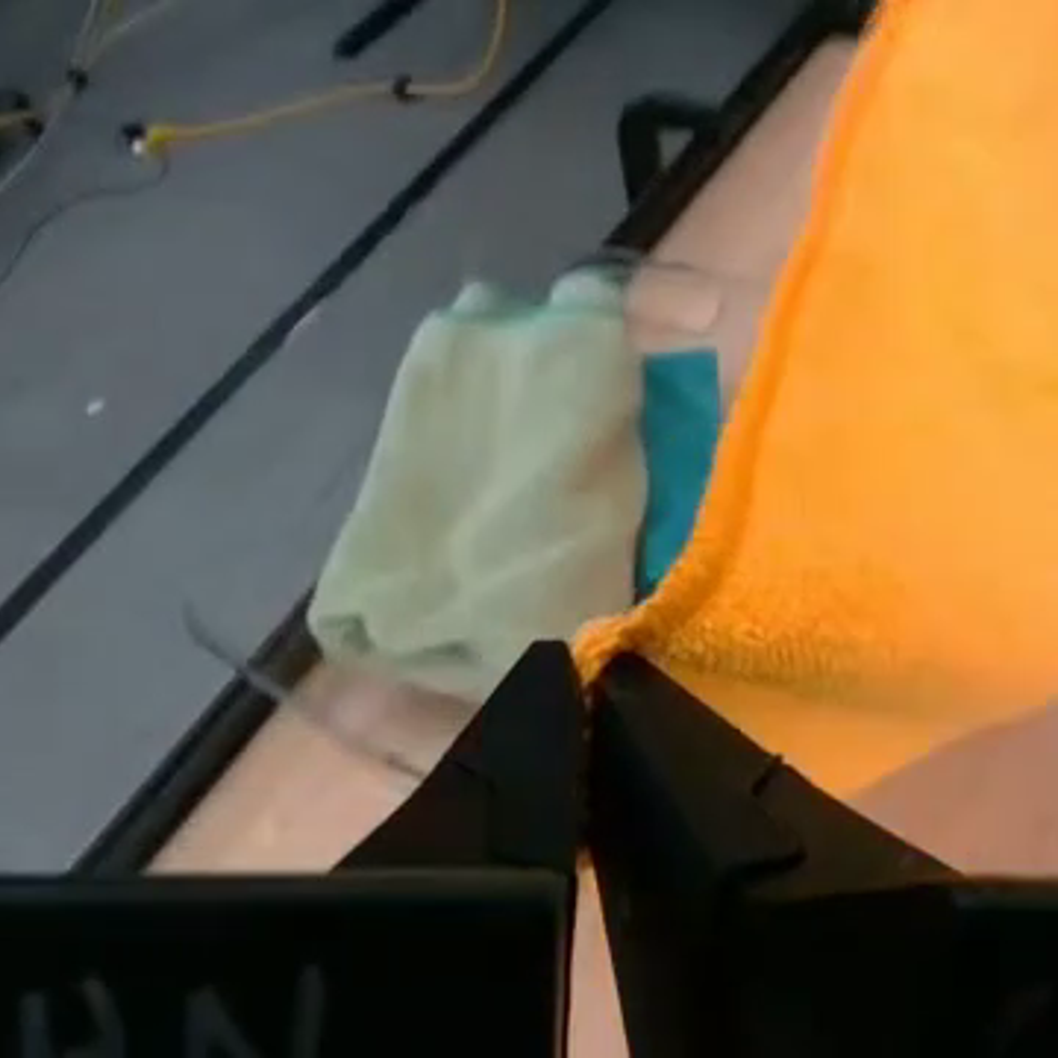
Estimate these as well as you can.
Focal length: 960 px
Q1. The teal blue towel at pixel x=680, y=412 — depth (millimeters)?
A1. 441

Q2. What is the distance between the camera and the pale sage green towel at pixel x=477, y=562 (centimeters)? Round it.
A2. 40

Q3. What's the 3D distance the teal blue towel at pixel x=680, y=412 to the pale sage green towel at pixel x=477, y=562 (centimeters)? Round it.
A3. 12

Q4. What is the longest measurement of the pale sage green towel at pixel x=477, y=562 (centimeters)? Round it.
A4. 20

